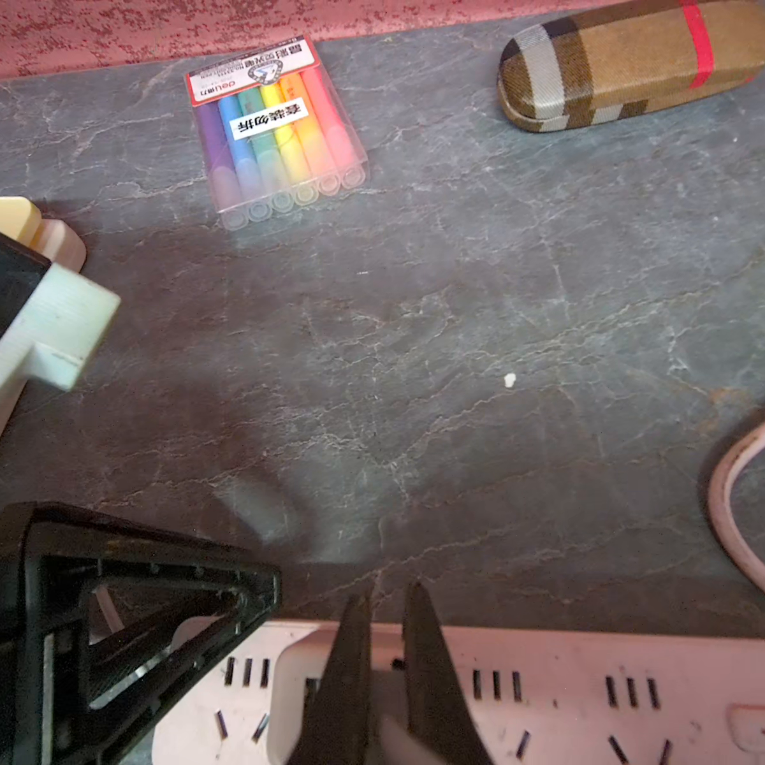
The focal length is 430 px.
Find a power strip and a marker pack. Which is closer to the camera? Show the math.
Power strip: pixel (666, 688), depth ≈ 13.5 cm
Marker pack: pixel (277, 126), depth ≈ 27.6 cm
Depths: 13.5 < 27.6
Closer to the camera: power strip
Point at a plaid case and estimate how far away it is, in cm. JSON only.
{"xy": [632, 60], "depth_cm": 24.7}
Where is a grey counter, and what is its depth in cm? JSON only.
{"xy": [433, 332], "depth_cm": 22.6}
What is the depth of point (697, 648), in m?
0.14
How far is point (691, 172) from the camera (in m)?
0.25
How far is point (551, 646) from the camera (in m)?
0.14
